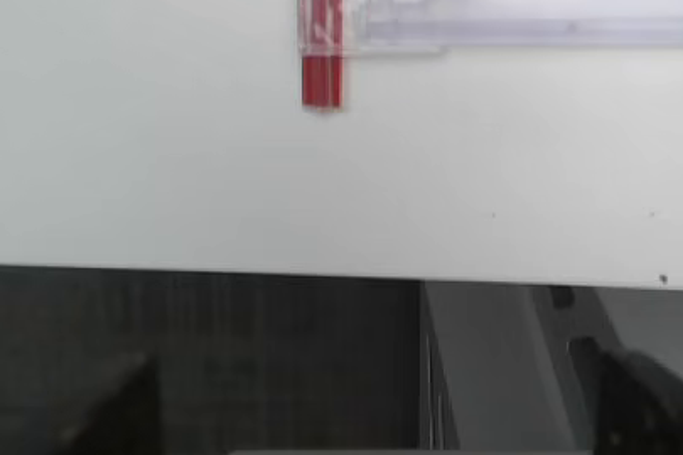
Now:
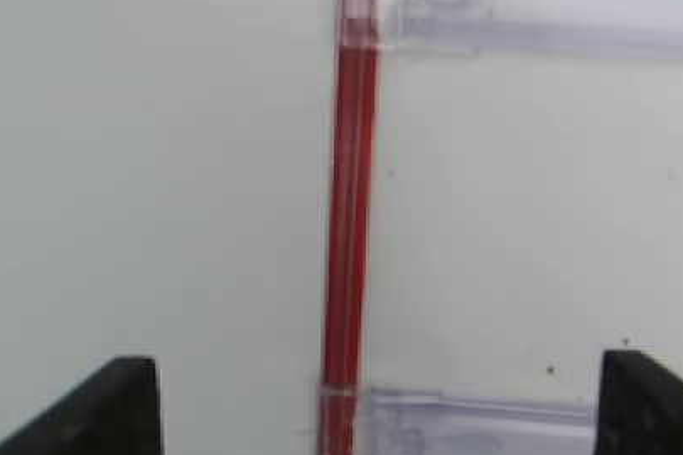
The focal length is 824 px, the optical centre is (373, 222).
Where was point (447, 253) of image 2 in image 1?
out of view
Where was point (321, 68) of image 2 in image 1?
out of view
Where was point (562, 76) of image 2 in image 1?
out of view
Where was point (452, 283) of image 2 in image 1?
out of view
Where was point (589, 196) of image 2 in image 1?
out of view
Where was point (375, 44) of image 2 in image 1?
out of view
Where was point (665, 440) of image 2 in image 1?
on the gripper
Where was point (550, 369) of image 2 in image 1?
out of view
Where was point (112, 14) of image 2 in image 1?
out of view
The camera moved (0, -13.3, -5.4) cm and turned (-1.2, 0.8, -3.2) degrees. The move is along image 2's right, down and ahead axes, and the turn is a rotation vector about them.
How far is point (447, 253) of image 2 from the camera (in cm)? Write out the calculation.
Same point in image 1: out of view, so can't triangulate
Depth ≈ 23.5 cm
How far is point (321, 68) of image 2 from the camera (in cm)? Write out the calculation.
Same point in image 1: out of view, so can't triangulate
Depth ≈ 21.9 cm
